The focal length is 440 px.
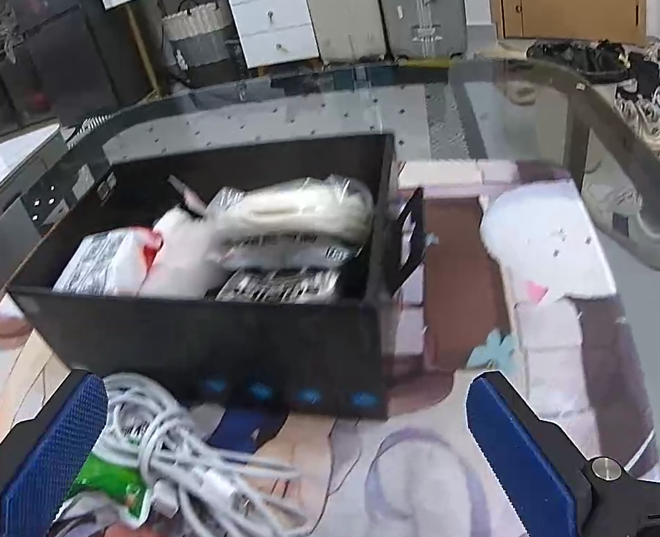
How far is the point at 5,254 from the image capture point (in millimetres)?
360

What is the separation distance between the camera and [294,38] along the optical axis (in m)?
1.76

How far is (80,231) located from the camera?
0.732ft

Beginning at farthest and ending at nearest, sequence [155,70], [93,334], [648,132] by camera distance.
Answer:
[155,70]
[648,132]
[93,334]

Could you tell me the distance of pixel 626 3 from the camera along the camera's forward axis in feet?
5.46

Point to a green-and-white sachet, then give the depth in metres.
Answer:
(117,485), 0.153 metres

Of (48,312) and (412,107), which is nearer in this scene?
(48,312)

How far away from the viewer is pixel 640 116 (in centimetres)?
99.6

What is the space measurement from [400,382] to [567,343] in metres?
0.09

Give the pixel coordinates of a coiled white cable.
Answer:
(195,464)

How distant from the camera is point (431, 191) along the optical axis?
303 mm

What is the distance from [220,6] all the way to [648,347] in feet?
6.87

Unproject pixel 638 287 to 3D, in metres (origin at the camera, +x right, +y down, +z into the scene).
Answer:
(0.177, 0.013, 0.206)

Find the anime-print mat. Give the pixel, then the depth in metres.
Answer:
(518,331), 0.204 metres

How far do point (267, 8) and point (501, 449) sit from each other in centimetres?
199.1

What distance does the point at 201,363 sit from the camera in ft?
0.57

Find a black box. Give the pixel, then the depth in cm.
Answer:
[195, 338], 16.0 cm

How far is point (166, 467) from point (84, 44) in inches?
93.36

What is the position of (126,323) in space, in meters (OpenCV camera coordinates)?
(-0.081, 0.023, 0.163)

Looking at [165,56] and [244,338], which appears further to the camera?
[165,56]

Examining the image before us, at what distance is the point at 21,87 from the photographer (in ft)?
6.75
